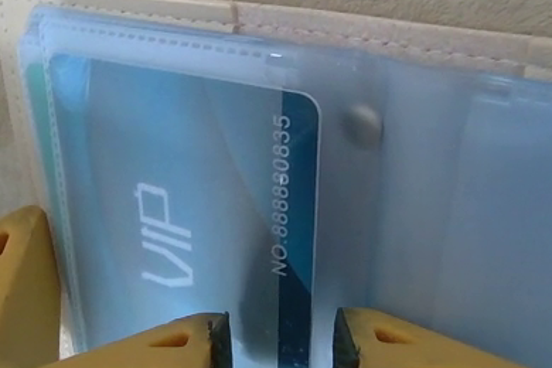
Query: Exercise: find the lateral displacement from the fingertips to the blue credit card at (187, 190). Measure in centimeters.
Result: 1.7 centimeters to the left
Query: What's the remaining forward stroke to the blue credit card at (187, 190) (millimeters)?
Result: ~14 millimeters
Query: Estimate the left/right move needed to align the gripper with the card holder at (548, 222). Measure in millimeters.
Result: 36 millimeters to the right
